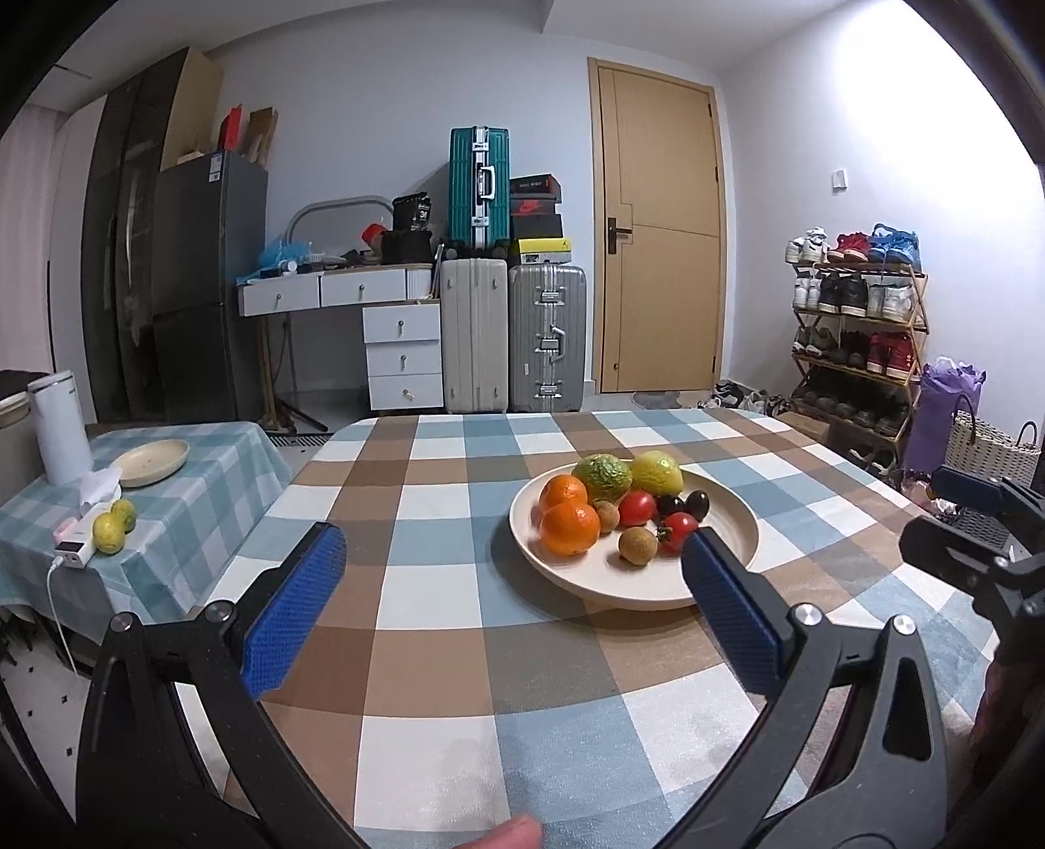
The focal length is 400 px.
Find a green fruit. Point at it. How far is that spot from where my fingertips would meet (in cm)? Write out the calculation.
Where the fingertips would meet: at (511, 513), depth ≈ 13.1 cm
Green fruit: at (604, 475), depth ≈ 31.6 cm
Forward = object depth - fingertip depth = 31.6 - 13.1 = 18.5 cm
Right of the fingertips ≈ 7.5 cm
Down from the fingertips ≈ 1.9 cm
Distance = √(forward² + right² + down²) = √(18.5² + 7.5² + 1.9²) = 20.1 cm
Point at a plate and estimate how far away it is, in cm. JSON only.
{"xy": [596, 573], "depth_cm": 25.3}
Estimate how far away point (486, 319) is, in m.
1.69
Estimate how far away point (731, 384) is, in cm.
226.3
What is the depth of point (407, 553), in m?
0.28
